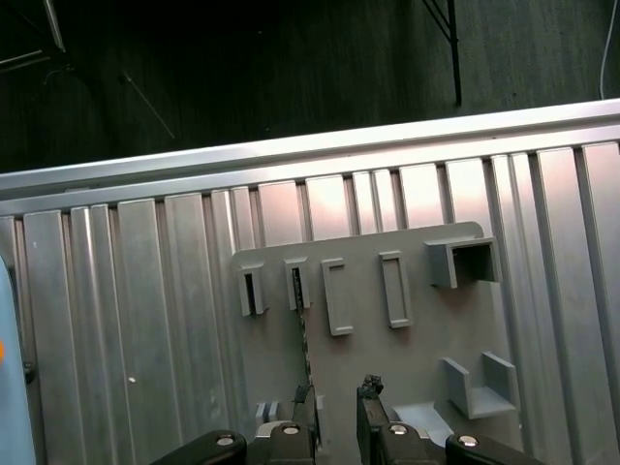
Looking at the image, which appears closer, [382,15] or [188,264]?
[188,264]

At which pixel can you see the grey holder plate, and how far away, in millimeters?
(407,368), 310 millimeters

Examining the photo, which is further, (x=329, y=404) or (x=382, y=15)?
(x=382, y=15)

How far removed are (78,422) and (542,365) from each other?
387 mm

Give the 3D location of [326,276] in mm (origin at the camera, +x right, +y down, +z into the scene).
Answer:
(14, 30, 302)

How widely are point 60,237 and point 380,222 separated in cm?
26.6

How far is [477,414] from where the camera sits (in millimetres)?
271

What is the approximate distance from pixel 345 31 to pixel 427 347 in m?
1.133

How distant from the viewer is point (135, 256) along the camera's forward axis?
0.317m

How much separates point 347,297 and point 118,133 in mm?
1088

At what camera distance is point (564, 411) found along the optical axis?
317 millimetres

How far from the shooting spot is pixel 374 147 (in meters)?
0.324

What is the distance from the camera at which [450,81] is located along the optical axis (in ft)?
3.863

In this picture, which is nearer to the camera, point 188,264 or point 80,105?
point 188,264

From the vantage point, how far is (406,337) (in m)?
0.311

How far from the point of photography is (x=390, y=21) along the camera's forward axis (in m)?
1.185

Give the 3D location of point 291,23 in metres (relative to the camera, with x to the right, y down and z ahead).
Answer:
(-0.054, -0.659, 1.174)

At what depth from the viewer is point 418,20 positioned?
3.898 feet
